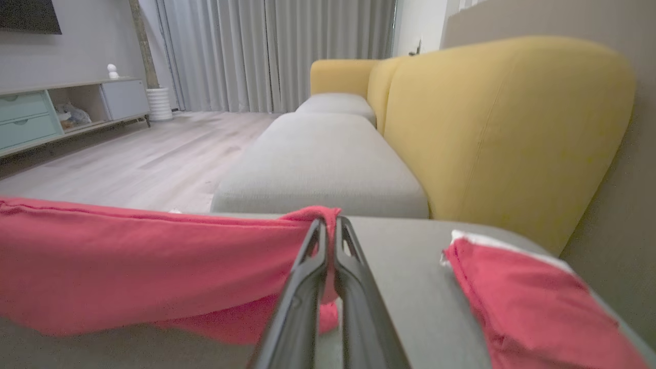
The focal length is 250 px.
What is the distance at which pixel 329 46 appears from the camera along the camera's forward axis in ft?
10.73

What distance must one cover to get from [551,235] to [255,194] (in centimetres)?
68.4

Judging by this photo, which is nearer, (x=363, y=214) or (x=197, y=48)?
(x=363, y=214)

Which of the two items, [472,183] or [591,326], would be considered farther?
[472,183]

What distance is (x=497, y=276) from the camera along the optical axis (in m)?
0.25

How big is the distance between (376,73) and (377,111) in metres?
0.47

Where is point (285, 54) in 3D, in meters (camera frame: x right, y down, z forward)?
(-0.542, -1.643, 3.341)

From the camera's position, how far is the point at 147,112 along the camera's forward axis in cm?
267.4

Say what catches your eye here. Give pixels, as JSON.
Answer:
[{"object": "red fabric", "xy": [154, 266]}]

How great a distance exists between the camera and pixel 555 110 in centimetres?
44.6

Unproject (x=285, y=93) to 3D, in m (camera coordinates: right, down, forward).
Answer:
(-0.576, -1.220, 3.531)

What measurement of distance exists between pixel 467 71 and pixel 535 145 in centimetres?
21.4

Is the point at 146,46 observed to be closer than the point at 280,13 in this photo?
Yes

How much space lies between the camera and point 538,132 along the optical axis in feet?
1.51

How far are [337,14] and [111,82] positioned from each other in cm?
247.0

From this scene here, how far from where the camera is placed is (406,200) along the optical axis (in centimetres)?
61.7

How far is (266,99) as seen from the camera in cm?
356.5

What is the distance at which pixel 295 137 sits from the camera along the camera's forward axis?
949mm
